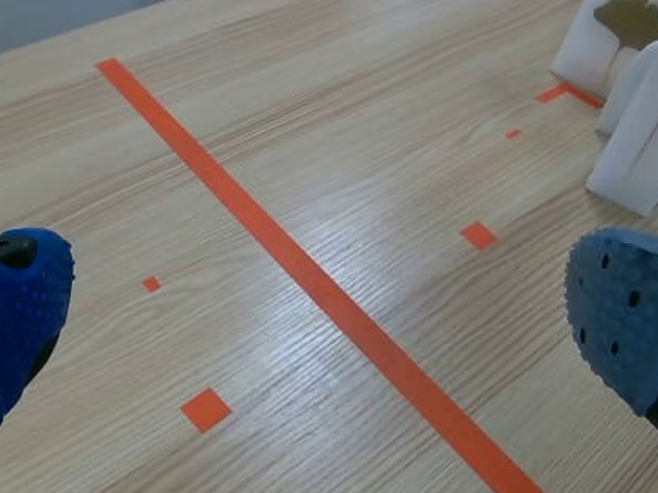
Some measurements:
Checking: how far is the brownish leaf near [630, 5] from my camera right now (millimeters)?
Approx. 489 mm
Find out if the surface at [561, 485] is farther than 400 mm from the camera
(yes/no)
No
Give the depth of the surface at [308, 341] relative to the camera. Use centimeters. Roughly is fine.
Approx. 36 cm
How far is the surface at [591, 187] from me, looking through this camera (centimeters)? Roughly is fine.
Approx. 46 cm
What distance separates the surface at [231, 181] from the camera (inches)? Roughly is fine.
Approx. 17 in
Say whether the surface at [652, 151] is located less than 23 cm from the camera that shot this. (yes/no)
No
